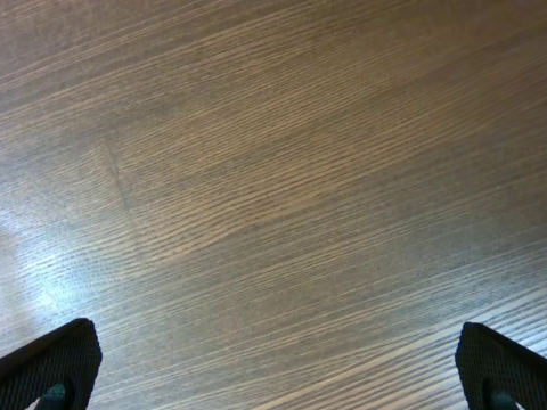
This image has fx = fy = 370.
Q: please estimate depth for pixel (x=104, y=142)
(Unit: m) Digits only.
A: 0.269
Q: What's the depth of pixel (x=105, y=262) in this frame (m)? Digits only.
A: 0.266
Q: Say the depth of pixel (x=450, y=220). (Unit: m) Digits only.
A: 0.260
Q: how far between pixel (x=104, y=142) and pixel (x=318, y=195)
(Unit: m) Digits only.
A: 0.160
